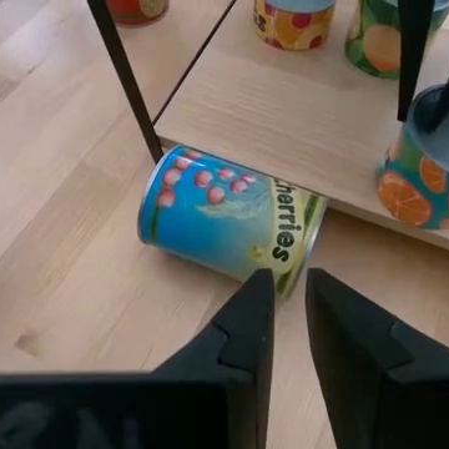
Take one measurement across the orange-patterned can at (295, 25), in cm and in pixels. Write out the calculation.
Real size ≈ 5.5 cm
Edges: (256, 25), (329, 25)
Size in the image = 329 - 256 = 73 px
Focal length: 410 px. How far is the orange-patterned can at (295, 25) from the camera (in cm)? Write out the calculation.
Depth = focal length · real size / size in the image = 410 · 5.5 / 73 = 30.9 cm
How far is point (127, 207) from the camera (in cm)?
29.5
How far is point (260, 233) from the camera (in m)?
0.222
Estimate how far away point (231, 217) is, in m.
0.224
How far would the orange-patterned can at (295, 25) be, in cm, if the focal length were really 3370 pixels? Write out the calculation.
Depth = focal length · real size / size in the image = 3370 · 5.5 / 73 = 253.9 cm
